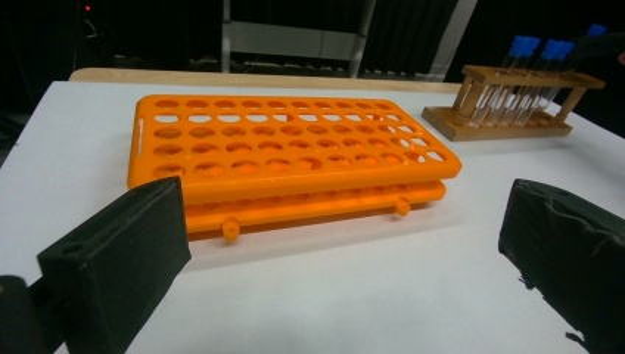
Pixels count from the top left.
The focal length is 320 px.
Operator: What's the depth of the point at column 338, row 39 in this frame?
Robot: The point at column 338, row 39 sits 182 centimetres from the camera.
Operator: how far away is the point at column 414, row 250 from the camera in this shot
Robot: Relative to the camera, the point at column 414, row 250 sits at a depth of 24 centimetres.
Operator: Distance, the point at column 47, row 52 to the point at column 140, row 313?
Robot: The estimated distance from the point at column 140, row 313 to the point at column 47, row 52 is 147 centimetres.
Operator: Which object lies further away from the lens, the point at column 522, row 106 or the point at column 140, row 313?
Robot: Between the point at column 522, row 106 and the point at column 140, row 313, the object deeper in the scene is the point at column 522, row 106.
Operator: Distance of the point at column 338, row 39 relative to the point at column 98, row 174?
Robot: Measured point to point, the point at column 98, row 174 and the point at column 338, row 39 are 179 centimetres apart.
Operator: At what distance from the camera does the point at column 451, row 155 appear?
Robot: Looking through the camera, the point at column 451, row 155 is about 27 centimetres away.
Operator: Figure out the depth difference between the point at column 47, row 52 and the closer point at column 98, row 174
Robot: Relative to the point at column 98, row 174, the point at column 47, row 52 is further back by 88 centimetres.
